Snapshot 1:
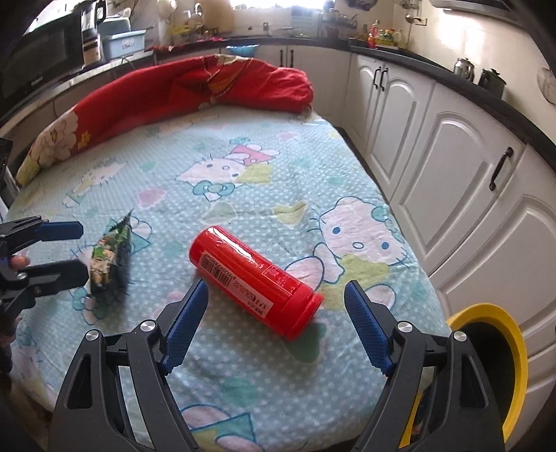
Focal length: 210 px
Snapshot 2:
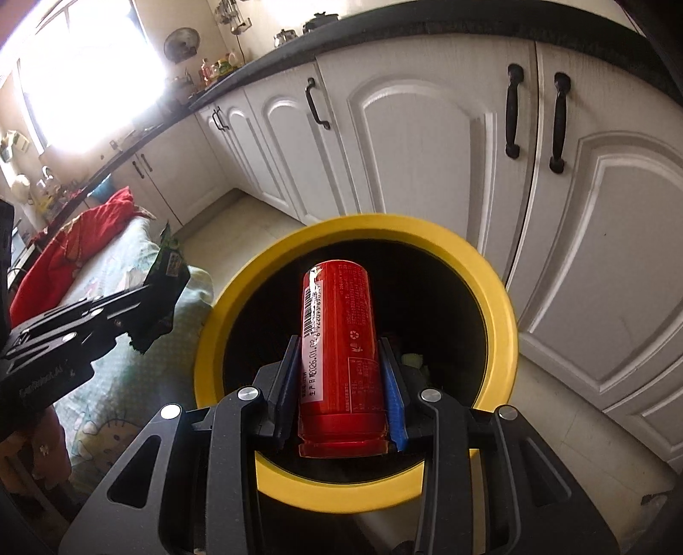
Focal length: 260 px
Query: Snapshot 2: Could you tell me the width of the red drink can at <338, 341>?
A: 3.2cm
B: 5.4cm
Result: A: 3.2cm
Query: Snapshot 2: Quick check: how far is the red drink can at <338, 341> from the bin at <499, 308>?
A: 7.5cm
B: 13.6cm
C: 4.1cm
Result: B: 13.6cm
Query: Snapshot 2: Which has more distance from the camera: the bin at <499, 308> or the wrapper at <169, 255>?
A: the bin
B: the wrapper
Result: A: the bin
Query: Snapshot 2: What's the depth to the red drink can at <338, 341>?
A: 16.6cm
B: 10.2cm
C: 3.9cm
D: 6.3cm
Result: B: 10.2cm
